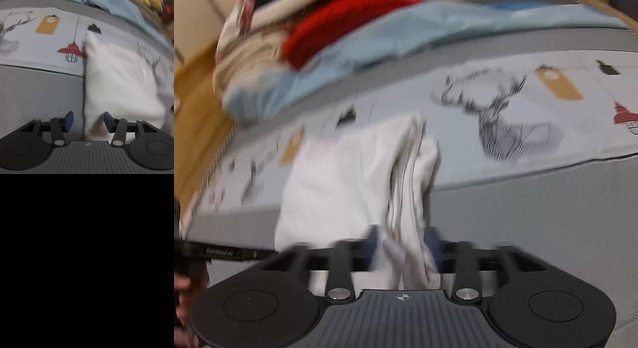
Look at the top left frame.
Estimate how far from the lens the spot at pixel 29,87 is. 18.1 cm
Distance of the small white garment at 118,83 from the lens? 16.8 cm
For this image, determine the depth of the printed cloth at 38,40. 23.0 cm
